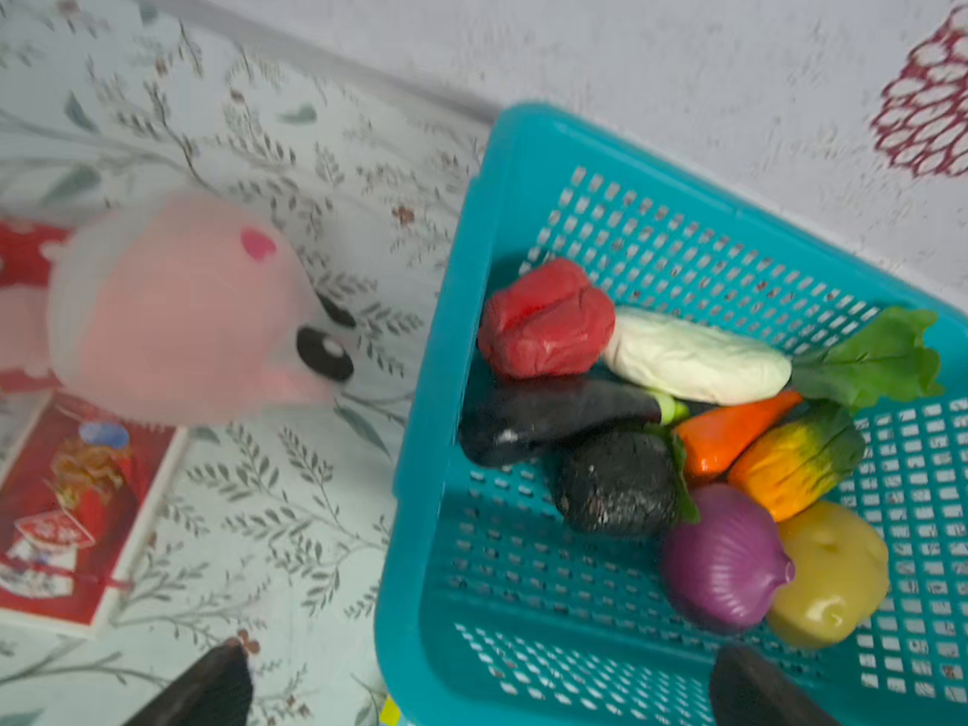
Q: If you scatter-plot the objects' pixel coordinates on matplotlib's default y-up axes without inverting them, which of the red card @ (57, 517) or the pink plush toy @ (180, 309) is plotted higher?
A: the red card
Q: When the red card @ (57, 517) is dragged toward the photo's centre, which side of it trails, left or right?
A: left
